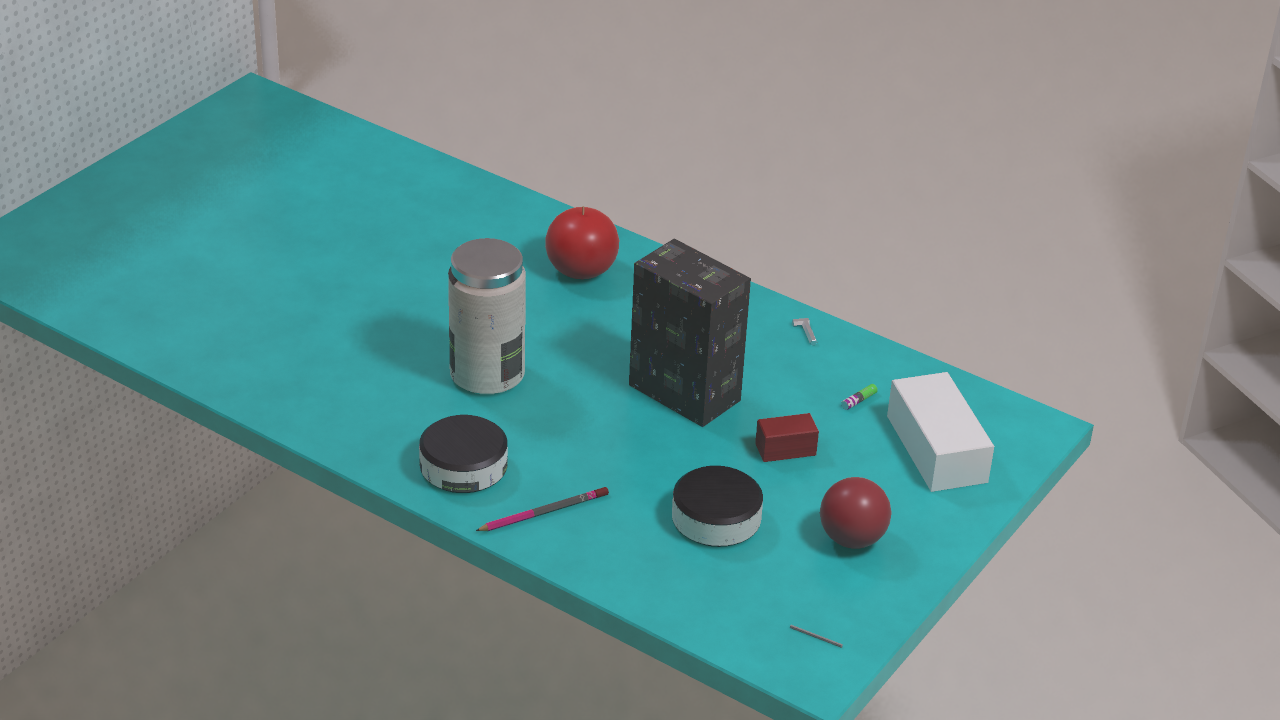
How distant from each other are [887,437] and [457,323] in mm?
443

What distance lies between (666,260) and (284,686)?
91.9 cm

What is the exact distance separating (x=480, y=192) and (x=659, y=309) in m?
0.44

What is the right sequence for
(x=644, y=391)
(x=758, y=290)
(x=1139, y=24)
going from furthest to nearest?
(x=1139, y=24), (x=758, y=290), (x=644, y=391)

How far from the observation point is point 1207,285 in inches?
142.38

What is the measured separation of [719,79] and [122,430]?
5.173ft

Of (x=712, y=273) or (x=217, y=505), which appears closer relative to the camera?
(x=712, y=273)

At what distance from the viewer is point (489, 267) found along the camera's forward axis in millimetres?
2223

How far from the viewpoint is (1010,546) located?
10.172 feet

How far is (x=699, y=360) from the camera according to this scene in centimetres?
222.7

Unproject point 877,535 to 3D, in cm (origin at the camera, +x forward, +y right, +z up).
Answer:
(210.6, 22.0, -16.3)

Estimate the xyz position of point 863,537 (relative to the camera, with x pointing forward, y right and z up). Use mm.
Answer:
(2100, 207, -164)

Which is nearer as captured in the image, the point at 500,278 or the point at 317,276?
the point at 500,278

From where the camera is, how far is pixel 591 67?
13.423ft

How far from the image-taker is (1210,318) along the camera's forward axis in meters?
3.16

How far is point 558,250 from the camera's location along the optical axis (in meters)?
2.43

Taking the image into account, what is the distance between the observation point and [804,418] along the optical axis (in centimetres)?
223.6
